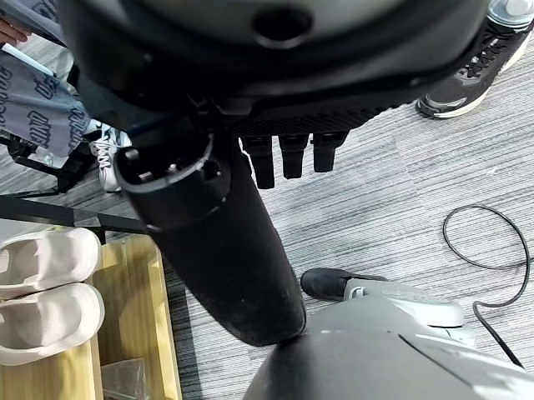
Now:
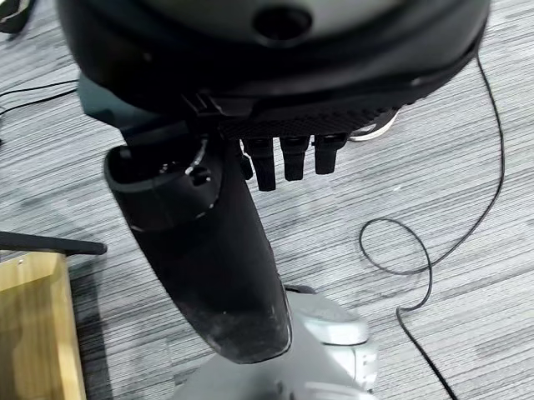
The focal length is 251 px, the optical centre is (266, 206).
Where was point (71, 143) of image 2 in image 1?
hidden
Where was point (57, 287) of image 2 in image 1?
[152, 265]
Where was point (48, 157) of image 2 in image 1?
hidden
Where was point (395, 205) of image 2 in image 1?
[490, 190]
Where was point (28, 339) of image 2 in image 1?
[131, 307]
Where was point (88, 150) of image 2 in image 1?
hidden
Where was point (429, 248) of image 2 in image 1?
[531, 240]
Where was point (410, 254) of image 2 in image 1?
[507, 247]
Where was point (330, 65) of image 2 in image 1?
on the gripper
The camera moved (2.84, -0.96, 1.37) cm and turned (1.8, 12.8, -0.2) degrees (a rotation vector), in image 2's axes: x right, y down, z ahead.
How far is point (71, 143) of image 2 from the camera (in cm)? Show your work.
In image 1: hidden, so can't triangulate
Depth by eye ≈ 68.5 cm
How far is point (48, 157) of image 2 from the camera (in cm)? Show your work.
In image 1: hidden, so can't triangulate
Depth by eye ≈ 68.5 cm
